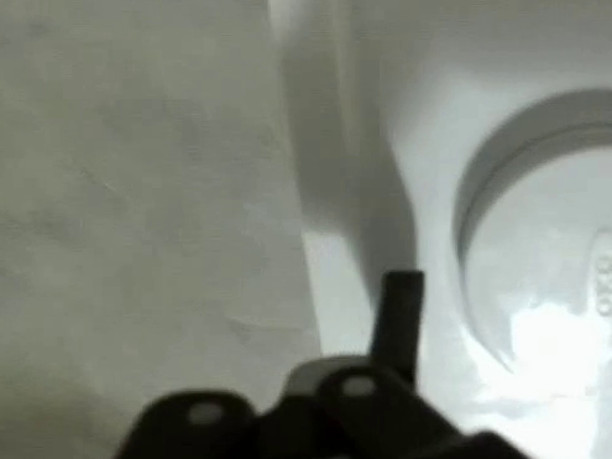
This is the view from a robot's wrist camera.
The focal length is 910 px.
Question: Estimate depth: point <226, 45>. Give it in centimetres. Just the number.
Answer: 32.1

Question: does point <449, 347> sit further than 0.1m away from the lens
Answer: Yes.

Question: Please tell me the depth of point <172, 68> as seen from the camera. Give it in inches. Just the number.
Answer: 12.9

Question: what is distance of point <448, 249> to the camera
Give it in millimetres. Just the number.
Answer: 170

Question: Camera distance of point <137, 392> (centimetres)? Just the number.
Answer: 38.4

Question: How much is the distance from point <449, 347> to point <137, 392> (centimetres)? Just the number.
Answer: 23.2

